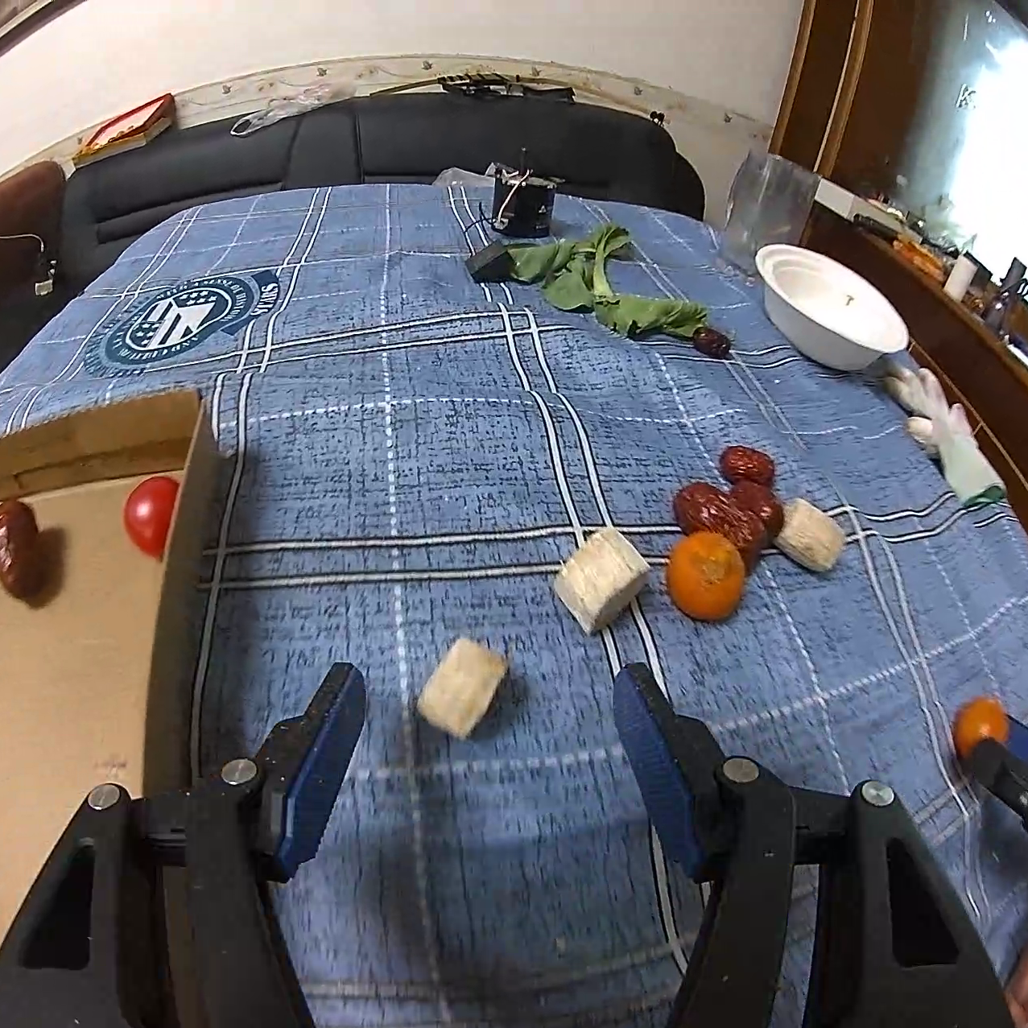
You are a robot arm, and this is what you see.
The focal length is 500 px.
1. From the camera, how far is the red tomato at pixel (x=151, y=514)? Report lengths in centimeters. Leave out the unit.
14.9
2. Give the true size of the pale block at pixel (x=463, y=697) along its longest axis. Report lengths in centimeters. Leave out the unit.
2.7
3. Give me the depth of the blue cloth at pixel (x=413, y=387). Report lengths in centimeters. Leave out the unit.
23.1
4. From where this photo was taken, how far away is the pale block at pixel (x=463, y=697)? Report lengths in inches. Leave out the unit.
5.0
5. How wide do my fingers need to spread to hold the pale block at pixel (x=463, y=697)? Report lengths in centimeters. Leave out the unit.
1.9
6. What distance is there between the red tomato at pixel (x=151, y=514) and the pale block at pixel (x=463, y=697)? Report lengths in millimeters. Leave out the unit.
128
